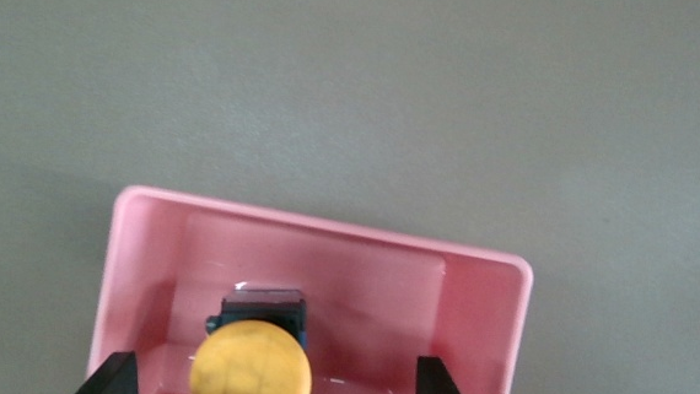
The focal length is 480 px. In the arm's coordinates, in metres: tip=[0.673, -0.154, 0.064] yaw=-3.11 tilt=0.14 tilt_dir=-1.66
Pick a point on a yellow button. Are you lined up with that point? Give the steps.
Yellow button: pixel (249, 381)
Where the gripper would land: (281, 367)
Gap right in the image ≈ -0.009 m
Gap up in the image ≈ 0.002 m
Image right, in the arm's axes = (cos(yaw), sin(yaw)) = (cos(-3.11), sin(-3.11)) = (-1.000, -0.032)
Image up, in the arm's axes = (-sin(yaw), cos(yaw)) = (0.032, -1.000)
Move = gap right · image right + gap up · image up = -0.009 · (-1.000, -0.032) + 0.002 · (0.032, -1.000) = (0.009, -0.002) m
Goal = tip + move = (0.673, -0.154) + (0.009, -0.002) = (0.682, -0.156) m
Distance to move = √(0.009² + (-0.002)²) = 0.009 m
Lined up (within 0.02 m)? 0.009 < 0.02, so yes
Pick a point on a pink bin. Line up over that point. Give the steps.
Pink bin: pixel (494, 317)
Where the gripper would land: (281, 367)
Gap right in the image ≈ 0.080 m
Gap up in the image ≈ 0.012 m
Image right, in the arm's axes = (cos(yaw), sin(yaw)) = (cos(-3.11), sin(-3.11)) = (-1.000, -0.032)
Image up, in the arm's axes = (-sin(yaw), cos(yaw)) = (0.032, -1.000)
Move = gap right · image right + gap up · image up = 0.080 · (-1.000, -0.032) + 0.012 · (0.032, -1.000) = (-0.080, -0.015) m
Goal = tip + move = (0.673, -0.154) + (-0.080, -0.015) = (0.593, -0.169) m
Distance to move = √((-0.080)² + (-0.015)²) = 0.081 m
Already lined up (within 0.02 m)? 0.081 ≥ 0.02, so no
